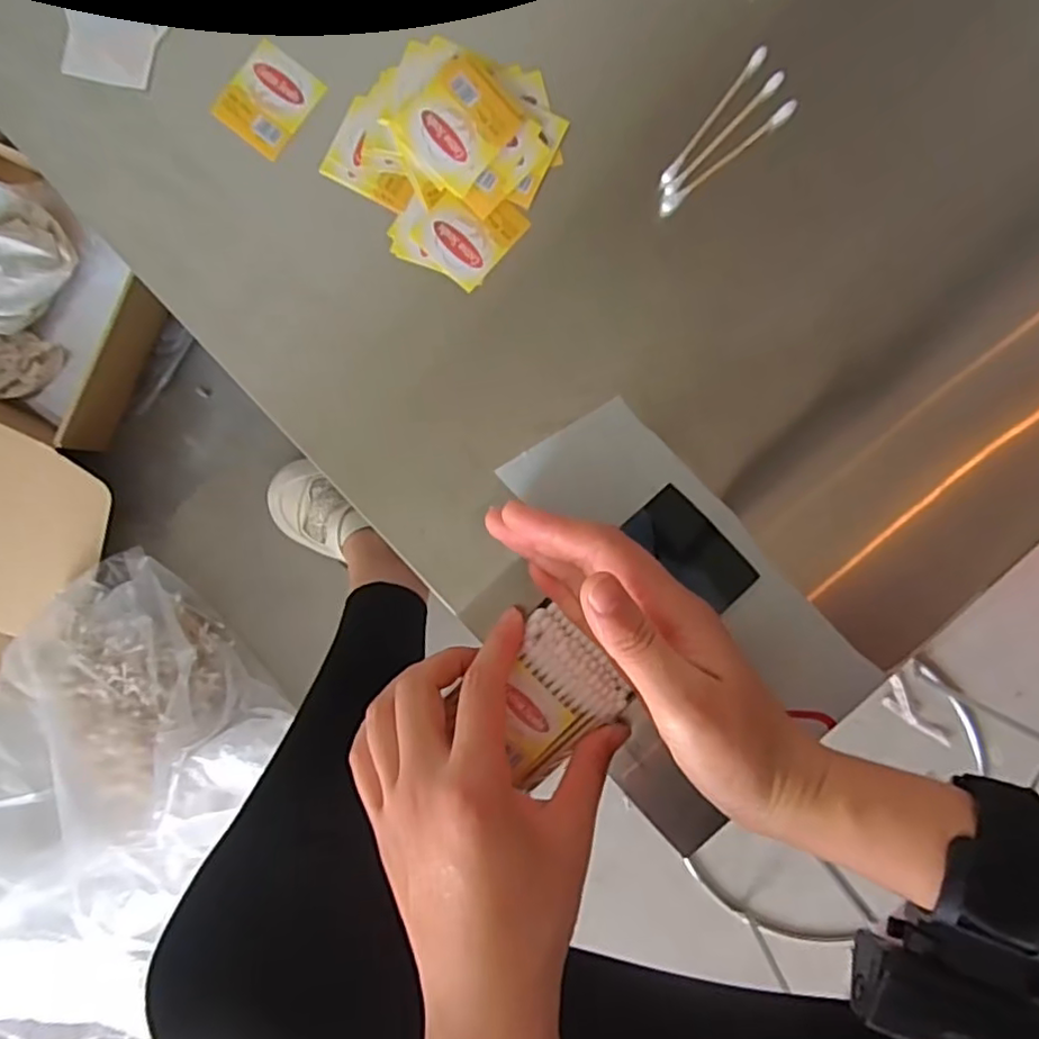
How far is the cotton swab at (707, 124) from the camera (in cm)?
30.3
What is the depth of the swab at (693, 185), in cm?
30.5
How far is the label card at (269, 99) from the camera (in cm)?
31.3
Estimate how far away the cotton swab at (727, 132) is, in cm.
30.5
